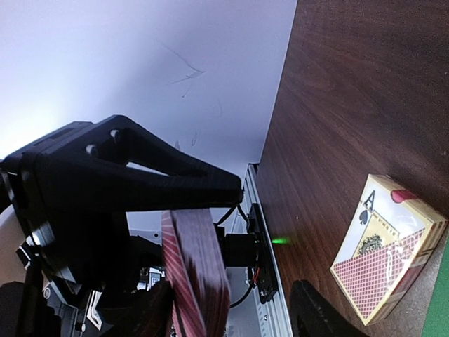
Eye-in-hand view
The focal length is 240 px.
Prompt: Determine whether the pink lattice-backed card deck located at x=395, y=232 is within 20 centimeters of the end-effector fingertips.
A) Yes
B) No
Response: A)

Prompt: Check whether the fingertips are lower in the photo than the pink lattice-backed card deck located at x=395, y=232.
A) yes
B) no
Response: A)

